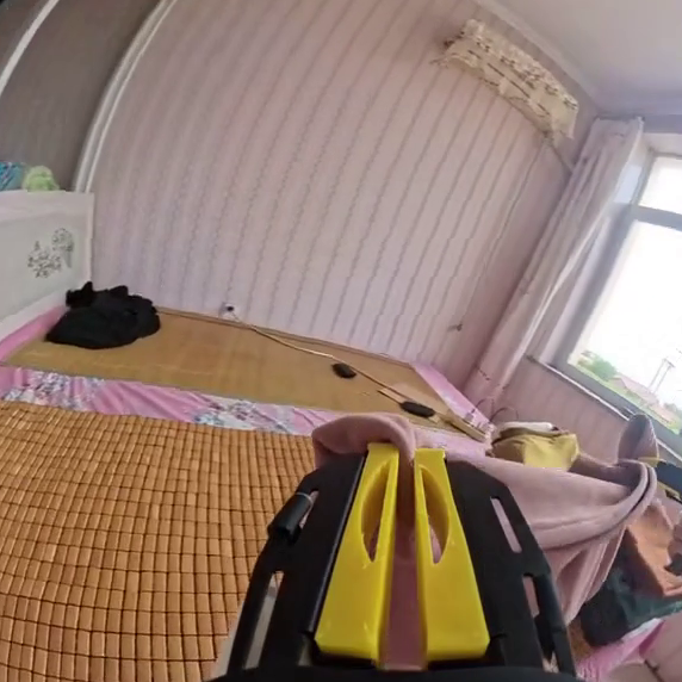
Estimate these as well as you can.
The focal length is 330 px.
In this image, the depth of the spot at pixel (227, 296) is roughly 2032 millimeters.
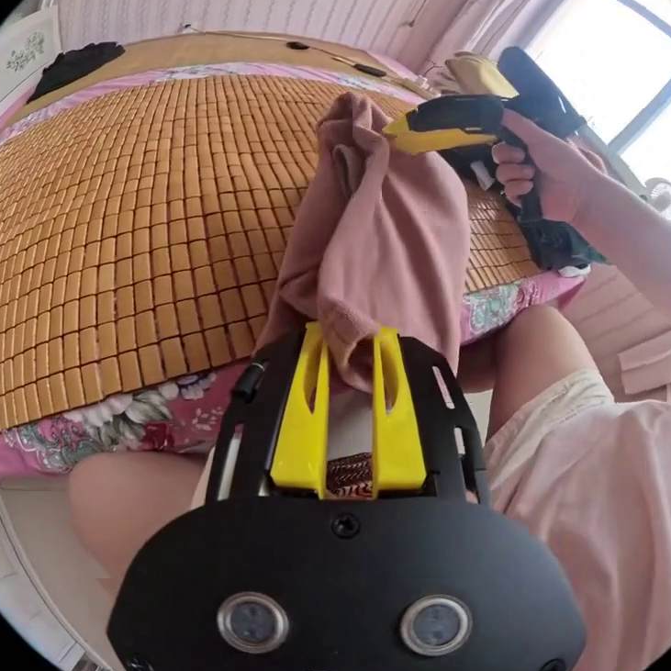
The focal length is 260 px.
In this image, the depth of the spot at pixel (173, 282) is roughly 281 millimeters.
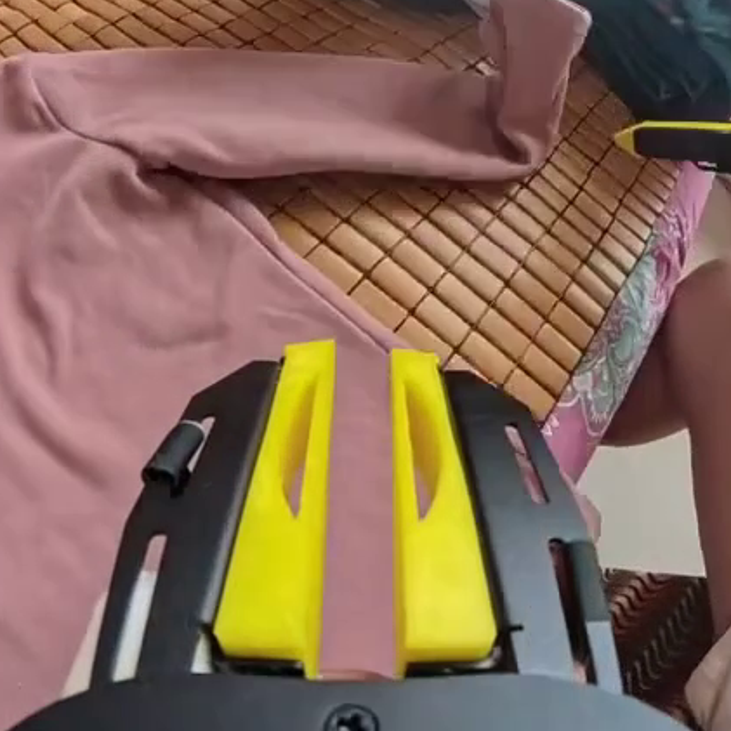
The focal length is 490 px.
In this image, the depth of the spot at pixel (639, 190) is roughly 471 millimeters.
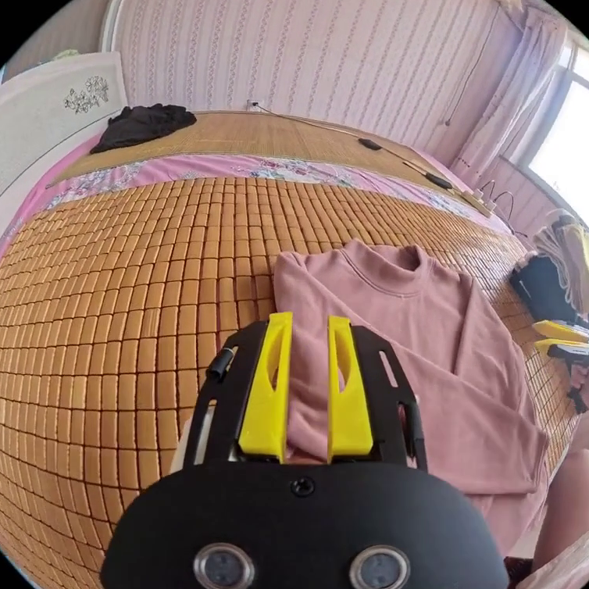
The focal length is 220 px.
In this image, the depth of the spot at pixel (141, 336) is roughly 235 millimeters.
